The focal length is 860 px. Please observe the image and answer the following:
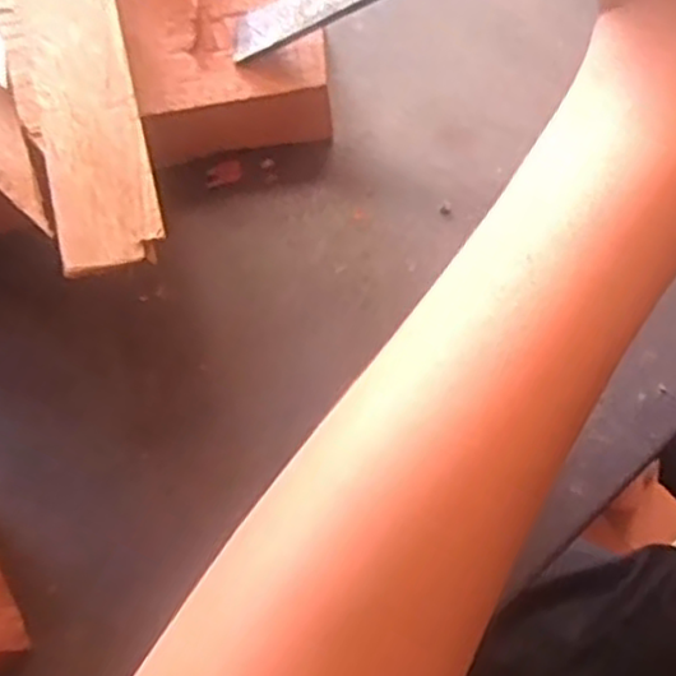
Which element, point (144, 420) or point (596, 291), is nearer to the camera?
point (596, 291)

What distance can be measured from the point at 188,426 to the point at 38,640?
77 mm

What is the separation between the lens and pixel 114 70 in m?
0.26

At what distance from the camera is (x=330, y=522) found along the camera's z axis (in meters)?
0.18

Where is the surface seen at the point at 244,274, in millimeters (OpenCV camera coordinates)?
(-32, -22, 302)

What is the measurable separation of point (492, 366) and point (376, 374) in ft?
0.09

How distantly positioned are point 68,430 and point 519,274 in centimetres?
16.5

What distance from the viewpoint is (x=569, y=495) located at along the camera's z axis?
0.27m

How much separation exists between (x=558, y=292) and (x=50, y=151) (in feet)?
0.50

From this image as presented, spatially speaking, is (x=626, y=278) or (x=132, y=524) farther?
(x=132, y=524)

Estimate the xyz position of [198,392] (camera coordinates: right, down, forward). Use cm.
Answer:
(-4.6, 1.8, 28.6)

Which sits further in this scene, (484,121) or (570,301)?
(484,121)

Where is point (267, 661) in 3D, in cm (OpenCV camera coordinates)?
(-1.4, 6.6, 17.5)

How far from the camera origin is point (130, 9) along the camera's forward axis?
30.6 centimetres

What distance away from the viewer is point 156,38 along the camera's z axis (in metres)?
0.30

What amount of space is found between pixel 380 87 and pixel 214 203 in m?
0.08

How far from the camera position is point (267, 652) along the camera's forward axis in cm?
17.6

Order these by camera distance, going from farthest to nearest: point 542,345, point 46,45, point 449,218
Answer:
point 449,218
point 46,45
point 542,345

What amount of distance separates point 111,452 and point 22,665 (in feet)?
0.22

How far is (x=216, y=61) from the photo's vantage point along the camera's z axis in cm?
29.6

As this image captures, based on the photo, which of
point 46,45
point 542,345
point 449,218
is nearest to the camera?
point 542,345

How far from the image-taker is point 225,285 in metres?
0.30

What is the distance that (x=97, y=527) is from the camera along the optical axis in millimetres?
272
